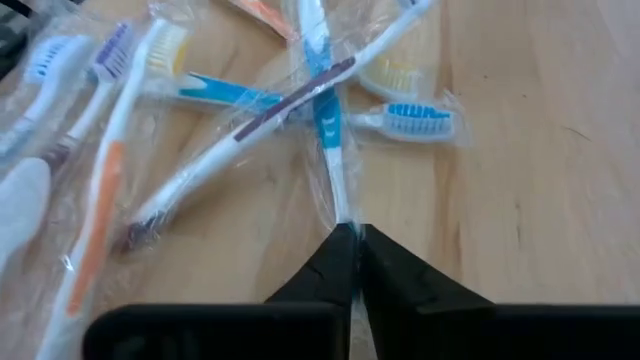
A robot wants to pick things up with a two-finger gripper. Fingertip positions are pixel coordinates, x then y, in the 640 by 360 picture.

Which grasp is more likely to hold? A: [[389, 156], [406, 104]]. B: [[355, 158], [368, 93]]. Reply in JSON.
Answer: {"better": "A", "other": "slips"}

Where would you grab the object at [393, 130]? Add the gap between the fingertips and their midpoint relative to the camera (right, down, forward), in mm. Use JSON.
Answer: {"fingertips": [[397, 169], [401, 93]], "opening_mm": 44, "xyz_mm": [35, -23, 143]}

